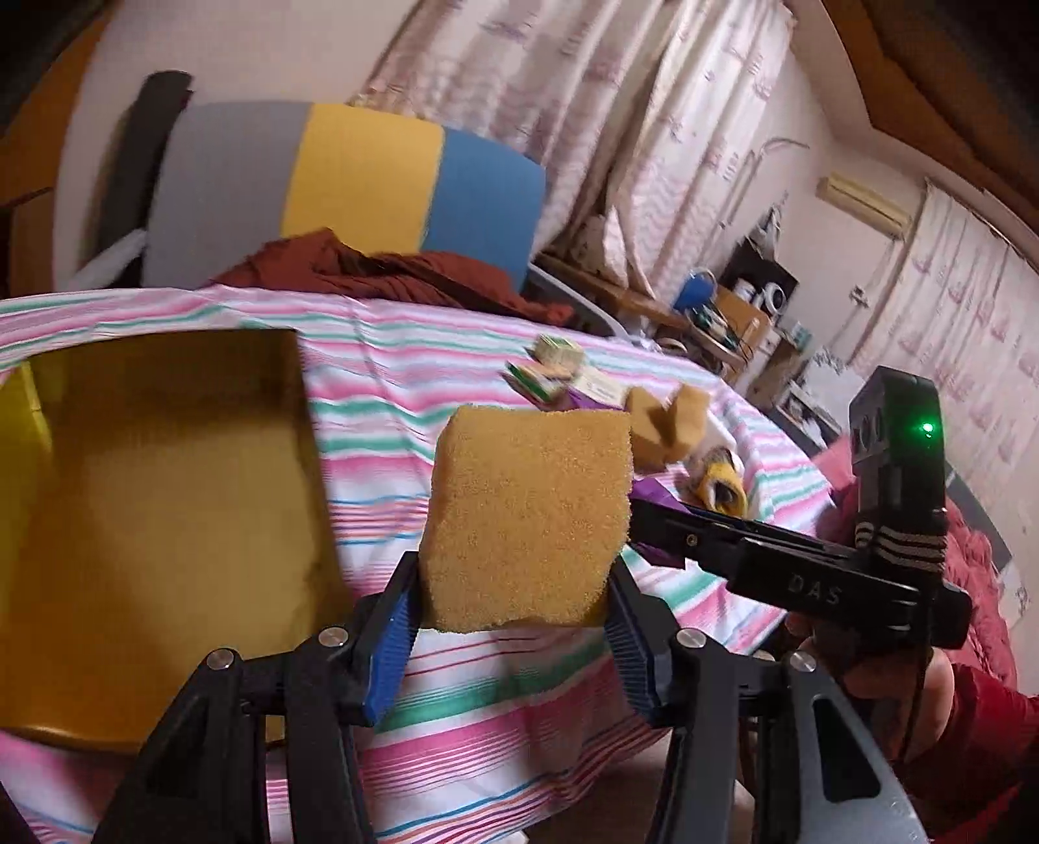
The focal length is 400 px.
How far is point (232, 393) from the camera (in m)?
0.254
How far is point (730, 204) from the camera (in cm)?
165.1
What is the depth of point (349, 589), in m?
0.179
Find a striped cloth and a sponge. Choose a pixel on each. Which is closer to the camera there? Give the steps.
Striped cloth: at (503, 725), depth ≈ 14.9 cm
Sponge: at (525, 534), depth ≈ 10.0 cm
Comparison: 10.0 < 14.9
Closer: sponge
